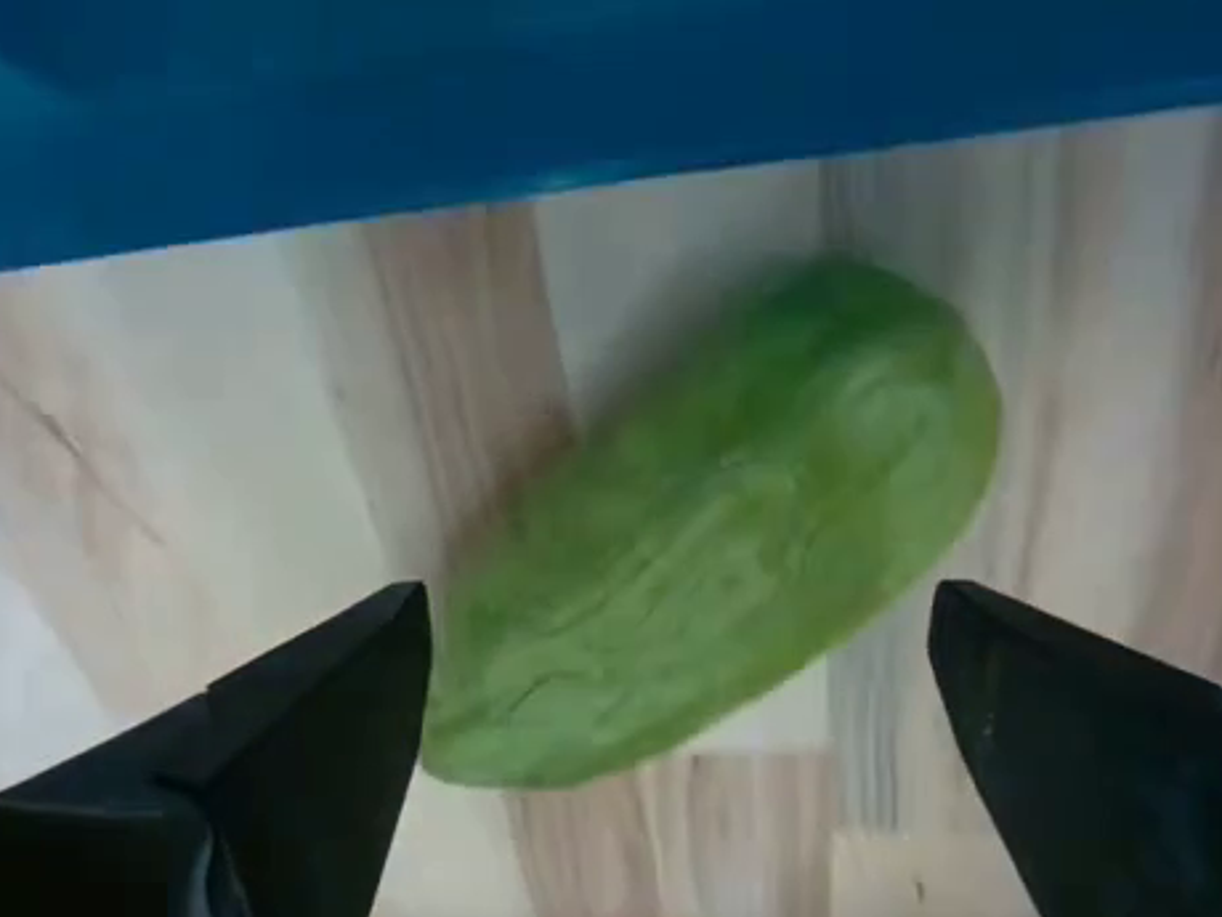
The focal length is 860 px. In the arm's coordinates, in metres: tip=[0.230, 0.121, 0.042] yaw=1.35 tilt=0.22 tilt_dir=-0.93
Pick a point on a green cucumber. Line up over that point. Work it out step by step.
Green cucumber: pixel (713, 559)
Going straight down, the gripper lands at: (685, 574)
Error right in the picture ≈ 0.004 m
Error up in the picture ≈ 0.003 m
Picture right, in the arm's axes = (cos(yaw), sin(yaw)) = (cos(1.35), sin(1.35)) = (0.219, 0.976)
Picture up, in the arm's axes = (-sin(yaw), cos(yaw)) = (-0.976, 0.219)
Move = error right * picture right + error up * picture up = 0.004 * (0.219, 0.976) + 0.003 * (-0.976, 0.219) = (-0.002, 0.005) m
Target = tip + move = (0.230, 0.121) + (-0.002, 0.005) = (0.228, 0.126) m
Length of the move = sqrt((-0.002)^2 + 0.005^2) = 0.005 m
Lined up already (within 0.02 m)? 0.005 < 0.02, so yes
